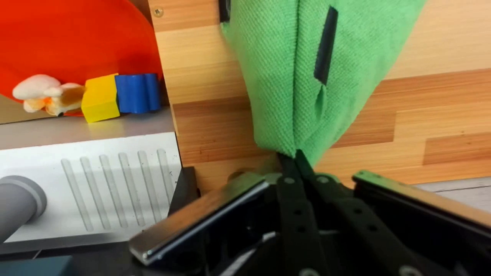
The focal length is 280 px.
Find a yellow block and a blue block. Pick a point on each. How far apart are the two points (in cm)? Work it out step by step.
Yellow block: at (99, 102), depth ≈ 30.3 cm
Blue block: at (137, 86), depth ≈ 29.4 cm
Offset across the image ≈ 4.6 cm
Depth offset = 30.3 - 29.4 = 0.9 cm
Distance = √(offset across the image² + depth offset²) = √(4.6² + 0.9²) = 4.7 cm
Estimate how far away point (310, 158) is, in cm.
17.3
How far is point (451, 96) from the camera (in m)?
0.254
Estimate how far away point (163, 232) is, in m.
0.091
